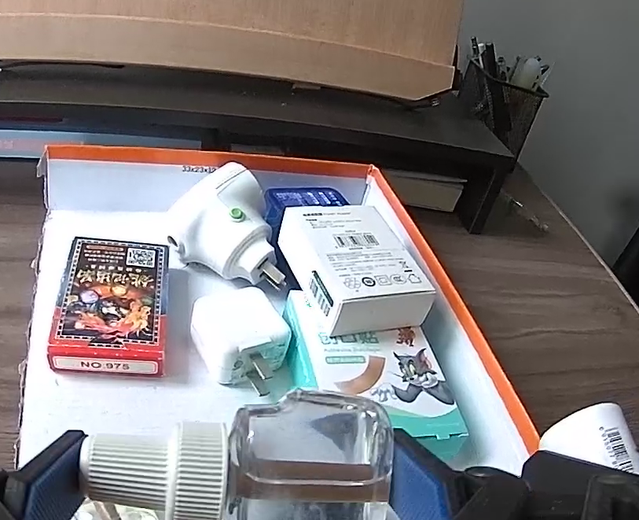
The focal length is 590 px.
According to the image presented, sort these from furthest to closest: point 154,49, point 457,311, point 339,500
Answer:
point 154,49
point 457,311
point 339,500

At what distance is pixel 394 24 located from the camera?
440mm

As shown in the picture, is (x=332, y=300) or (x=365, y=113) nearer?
(x=332, y=300)

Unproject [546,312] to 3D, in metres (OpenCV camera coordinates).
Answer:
(0.173, 0.037, 0.422)

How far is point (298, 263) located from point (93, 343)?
0.112 m

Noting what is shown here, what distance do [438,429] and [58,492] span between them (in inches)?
7.50

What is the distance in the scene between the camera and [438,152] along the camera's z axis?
429 mm

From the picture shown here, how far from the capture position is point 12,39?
35.0 centimetres

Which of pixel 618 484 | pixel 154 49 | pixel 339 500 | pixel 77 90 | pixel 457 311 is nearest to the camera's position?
pixel 618 484

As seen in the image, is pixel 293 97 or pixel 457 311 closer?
pixel 457 311

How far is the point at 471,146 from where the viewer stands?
0.439 m

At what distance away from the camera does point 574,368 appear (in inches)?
14.95

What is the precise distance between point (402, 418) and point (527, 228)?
1.072 feet

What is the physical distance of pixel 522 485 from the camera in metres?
0.097

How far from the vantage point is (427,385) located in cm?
28.0

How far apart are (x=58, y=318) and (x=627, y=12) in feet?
2.352

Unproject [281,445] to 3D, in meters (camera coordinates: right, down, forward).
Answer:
(-0.008, 0.041, 0.125)

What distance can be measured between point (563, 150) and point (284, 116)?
491 mm

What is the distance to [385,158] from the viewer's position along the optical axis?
0.442 meters

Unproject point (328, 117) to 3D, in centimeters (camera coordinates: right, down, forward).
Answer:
(0.8, -10.0, 40.6)

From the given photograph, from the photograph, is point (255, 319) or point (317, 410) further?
point (255, 319)

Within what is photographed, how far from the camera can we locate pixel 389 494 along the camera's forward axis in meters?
0.126

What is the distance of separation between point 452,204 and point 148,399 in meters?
0.319
